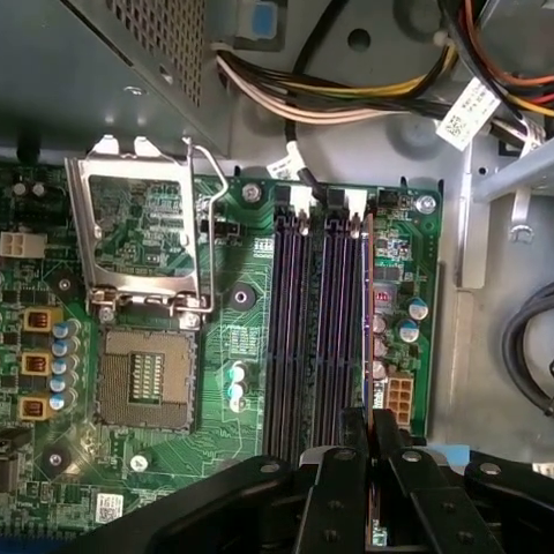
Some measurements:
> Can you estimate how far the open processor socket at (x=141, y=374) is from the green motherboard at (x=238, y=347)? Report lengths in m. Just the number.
0.043
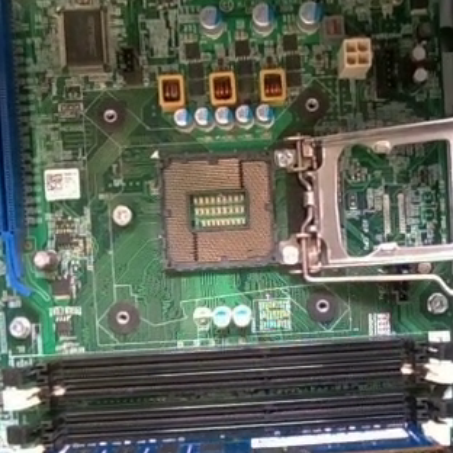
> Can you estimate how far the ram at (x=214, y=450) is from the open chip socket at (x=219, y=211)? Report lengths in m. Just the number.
0.086
